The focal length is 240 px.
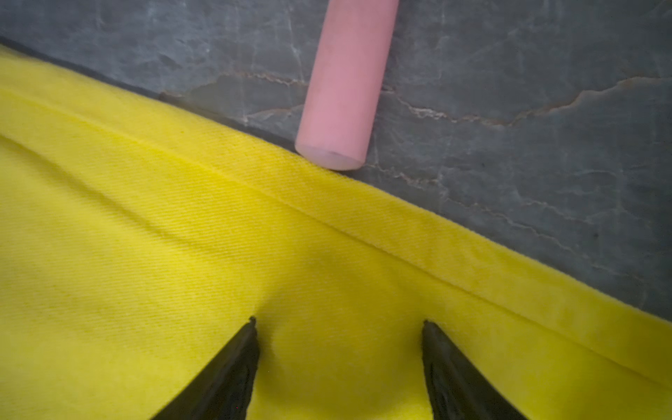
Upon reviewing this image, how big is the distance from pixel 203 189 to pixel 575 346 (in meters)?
0.164

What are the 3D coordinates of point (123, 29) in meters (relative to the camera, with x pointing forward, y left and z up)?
(0.098, 0.089, 0.069)

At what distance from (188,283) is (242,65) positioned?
0.086m

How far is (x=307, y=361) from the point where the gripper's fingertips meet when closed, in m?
0.015

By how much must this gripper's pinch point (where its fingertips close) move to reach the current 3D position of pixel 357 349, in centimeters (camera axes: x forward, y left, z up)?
(0.1, -0.8, -0.4)

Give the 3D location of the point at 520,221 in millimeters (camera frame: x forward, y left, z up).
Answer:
(98, -77, -6)

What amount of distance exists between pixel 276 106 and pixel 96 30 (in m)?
0.081

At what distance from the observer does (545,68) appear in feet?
0.322

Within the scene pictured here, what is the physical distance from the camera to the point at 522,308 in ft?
0.315

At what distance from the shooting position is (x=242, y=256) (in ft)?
0.312

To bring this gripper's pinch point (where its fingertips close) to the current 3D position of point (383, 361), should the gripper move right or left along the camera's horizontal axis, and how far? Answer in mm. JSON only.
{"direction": "right", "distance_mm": 19}

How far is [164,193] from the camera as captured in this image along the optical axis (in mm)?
94

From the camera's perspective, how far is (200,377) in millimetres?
69

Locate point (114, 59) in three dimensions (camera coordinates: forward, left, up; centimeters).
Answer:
(9.8, 9.3, 5.7)

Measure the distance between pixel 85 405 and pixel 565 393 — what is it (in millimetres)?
193

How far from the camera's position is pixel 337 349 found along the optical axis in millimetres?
95

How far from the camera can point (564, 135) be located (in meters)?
0.098

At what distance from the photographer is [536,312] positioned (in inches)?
3.78

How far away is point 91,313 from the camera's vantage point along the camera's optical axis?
0.092 meters

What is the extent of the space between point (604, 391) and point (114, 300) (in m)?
0.200

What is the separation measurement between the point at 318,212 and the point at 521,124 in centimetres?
9.1

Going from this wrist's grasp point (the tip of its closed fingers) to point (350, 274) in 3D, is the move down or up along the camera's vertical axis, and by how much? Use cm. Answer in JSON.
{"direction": "up", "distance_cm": 2.5}
